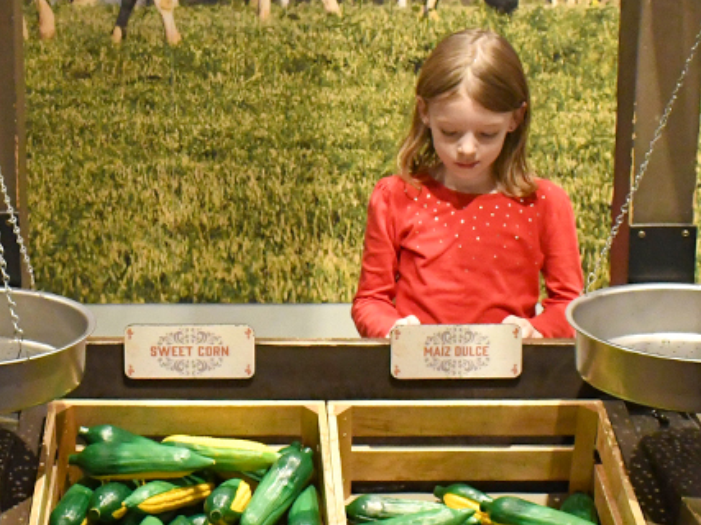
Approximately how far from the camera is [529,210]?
267cm

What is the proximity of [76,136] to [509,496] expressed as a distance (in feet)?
7.75

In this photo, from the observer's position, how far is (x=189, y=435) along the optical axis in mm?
2005

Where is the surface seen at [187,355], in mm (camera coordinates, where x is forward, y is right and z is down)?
(2003, -279, 157)

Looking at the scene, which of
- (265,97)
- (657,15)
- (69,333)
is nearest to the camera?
(69,333)

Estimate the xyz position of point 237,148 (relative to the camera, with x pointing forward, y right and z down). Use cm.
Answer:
(395, -39, -39)

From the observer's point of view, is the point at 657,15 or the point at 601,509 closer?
the point at 601,509

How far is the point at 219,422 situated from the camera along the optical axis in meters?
2.01

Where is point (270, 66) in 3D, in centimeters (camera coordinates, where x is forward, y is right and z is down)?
(389, -27, -66)

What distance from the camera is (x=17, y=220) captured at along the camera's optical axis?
2179 mm

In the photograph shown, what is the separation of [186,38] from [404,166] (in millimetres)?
1410

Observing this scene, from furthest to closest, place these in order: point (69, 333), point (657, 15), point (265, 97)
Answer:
point (265, 97), point (657, 15), point (69, 333)

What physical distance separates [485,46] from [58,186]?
1.97 meters

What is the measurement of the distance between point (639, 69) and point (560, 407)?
2.30 feet

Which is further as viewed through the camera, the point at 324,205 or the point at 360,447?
the point at 324,205

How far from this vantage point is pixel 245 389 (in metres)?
2.03

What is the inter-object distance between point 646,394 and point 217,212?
2.55 meters

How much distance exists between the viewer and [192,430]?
2006 mm

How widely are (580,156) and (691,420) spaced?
7.09 ft

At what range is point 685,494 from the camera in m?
1.79

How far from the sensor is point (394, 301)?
8.90 feet

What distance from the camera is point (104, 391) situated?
2020 mm

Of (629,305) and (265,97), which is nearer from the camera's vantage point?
(629,305)
